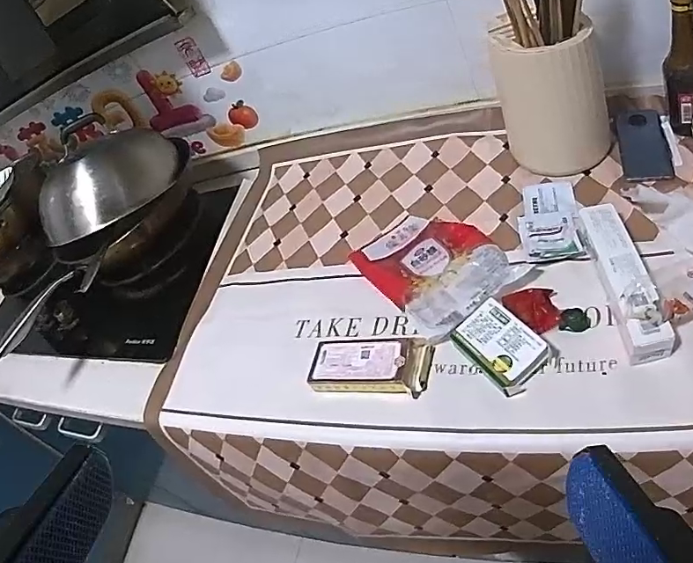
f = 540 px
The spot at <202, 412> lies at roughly 69 cm from the camera.
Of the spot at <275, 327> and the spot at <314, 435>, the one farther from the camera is the spot at <275, 327>.
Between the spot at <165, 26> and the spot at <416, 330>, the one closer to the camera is the spot at <416, 330>.
